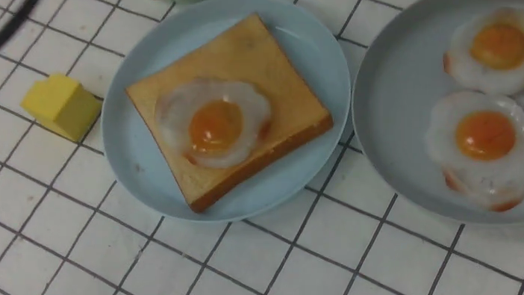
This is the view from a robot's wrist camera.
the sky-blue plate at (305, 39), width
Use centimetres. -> roughly 18.5cm
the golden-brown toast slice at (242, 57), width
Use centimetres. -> My estimate is 11.1cm.
